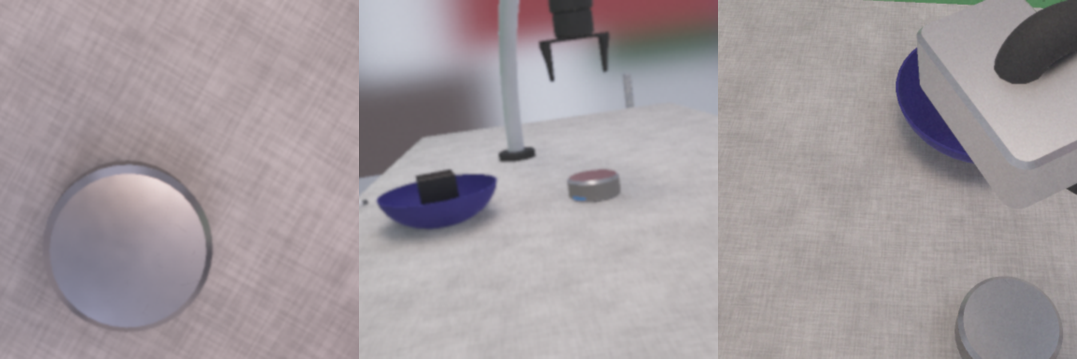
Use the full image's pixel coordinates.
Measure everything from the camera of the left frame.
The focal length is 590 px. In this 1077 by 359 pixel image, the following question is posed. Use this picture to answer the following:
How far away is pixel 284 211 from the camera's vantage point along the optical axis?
0.33 m

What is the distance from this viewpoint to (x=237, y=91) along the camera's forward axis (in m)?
0.32

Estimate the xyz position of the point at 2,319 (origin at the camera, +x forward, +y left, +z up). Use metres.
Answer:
(0.320, 0.099, -0.078)

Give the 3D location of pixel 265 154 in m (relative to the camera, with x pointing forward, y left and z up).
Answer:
(0.325, -0.046, 0.014)

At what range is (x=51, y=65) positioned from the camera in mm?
307

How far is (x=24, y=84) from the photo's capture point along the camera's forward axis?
0.31 metres

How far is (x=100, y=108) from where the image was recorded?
312 mm

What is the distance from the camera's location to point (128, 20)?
0.31 metres

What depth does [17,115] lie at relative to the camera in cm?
30.8

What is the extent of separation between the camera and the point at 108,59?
310 mm

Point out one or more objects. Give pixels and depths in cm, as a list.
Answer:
- can (127, 246): 28.7 cm
